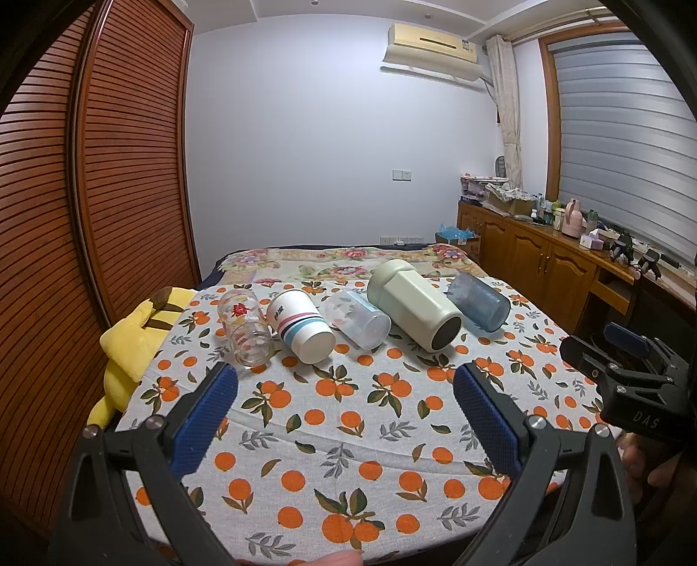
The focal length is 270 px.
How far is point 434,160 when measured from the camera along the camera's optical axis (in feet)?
6.925

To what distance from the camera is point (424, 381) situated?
0.298m

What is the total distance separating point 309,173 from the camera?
2.038 m

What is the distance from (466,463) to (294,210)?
2201mm

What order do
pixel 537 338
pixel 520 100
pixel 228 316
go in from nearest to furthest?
pixel 228 316 → pixel 537 338 → pixel 520 100

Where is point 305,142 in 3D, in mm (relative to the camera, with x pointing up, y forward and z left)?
(1188, 1918, 334)

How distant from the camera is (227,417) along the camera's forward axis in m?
0.237

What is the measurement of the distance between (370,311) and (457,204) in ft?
7.824

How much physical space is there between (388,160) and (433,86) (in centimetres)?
87.3

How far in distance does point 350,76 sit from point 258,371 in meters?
2.329

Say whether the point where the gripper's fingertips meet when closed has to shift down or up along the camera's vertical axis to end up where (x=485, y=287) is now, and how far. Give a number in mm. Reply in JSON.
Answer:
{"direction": "up", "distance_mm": 38}

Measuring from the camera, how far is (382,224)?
232.7 centimetres

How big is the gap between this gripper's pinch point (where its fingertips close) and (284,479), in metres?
0.149

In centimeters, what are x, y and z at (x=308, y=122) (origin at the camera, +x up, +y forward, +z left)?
(134.6, 184.4, 30.9)

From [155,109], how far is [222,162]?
4.114ft

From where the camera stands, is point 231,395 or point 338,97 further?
point 338,97

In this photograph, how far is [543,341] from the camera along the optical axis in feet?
1.166

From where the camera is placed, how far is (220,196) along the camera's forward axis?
199.6 centimetres

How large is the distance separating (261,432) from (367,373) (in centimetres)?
14.4

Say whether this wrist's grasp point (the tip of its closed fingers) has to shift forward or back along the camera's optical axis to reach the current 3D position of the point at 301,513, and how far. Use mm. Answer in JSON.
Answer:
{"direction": "forward", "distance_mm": 25}

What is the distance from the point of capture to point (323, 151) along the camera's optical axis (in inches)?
77.76

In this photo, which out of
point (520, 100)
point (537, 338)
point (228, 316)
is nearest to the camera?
point (228, 316)

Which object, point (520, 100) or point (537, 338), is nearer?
point (537, 338)

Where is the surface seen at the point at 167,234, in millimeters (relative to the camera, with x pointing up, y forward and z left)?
(241, 961, 780)

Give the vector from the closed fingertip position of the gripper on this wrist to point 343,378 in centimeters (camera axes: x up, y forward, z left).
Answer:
(-7.0, 17.5, 0.4)

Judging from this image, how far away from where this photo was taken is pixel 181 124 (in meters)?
0.923

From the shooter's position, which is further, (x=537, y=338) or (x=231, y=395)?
(x=537, y=338)
